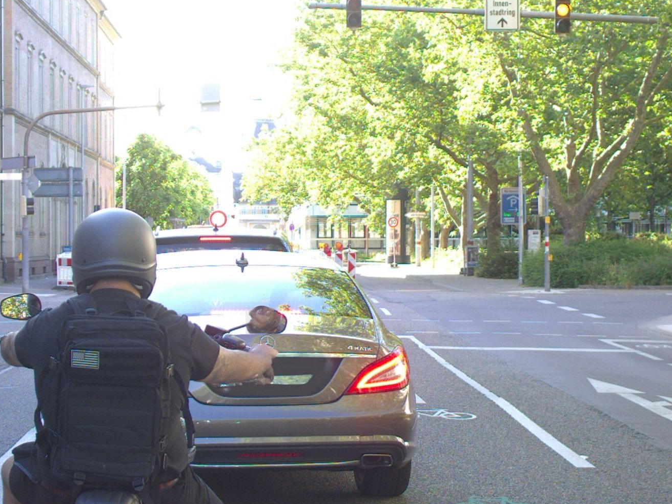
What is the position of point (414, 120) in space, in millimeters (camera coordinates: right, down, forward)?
(3305, -5465, 73852)

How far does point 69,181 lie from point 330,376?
56331 millimetres

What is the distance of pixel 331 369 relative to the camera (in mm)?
9175

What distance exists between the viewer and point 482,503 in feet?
33.1

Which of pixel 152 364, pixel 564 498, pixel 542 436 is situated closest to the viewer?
pixel 152 364

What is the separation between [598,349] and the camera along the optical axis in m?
25.1

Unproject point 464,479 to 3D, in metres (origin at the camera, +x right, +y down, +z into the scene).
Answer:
(0.82, 1.44, 11.18)

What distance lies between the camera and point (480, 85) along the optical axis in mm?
57705

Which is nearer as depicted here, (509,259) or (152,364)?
(152,364)

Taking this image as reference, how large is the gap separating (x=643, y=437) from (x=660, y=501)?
11.4 ft

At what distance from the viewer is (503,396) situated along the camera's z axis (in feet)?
56.2

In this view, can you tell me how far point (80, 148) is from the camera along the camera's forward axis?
247 ft

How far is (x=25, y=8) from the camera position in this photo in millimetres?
60399

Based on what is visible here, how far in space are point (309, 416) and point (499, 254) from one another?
63.2m

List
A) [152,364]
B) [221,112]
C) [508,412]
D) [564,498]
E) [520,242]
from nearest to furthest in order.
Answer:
[152,364], [564,498], [508,412], [221,112], [520,242]

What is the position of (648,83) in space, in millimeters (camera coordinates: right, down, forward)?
(9843, -5249, 55663)

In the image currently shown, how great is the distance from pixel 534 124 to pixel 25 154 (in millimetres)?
17563

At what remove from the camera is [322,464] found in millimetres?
9128

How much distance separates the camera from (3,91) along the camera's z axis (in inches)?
2248

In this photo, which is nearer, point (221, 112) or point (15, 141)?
point (221, 112)

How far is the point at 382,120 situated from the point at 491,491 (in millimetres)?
65485

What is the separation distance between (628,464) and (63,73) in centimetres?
6058

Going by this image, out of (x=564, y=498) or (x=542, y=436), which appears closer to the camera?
(x=564, y=498)
